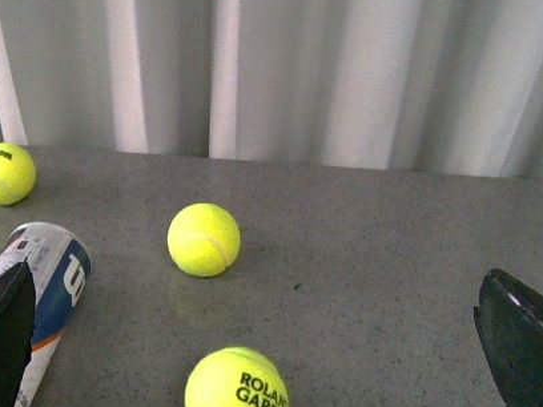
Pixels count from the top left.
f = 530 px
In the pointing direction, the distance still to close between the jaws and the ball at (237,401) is 0.12 meters.
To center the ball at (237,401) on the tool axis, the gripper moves 0.01 meters to the right and 0.21 meters down.
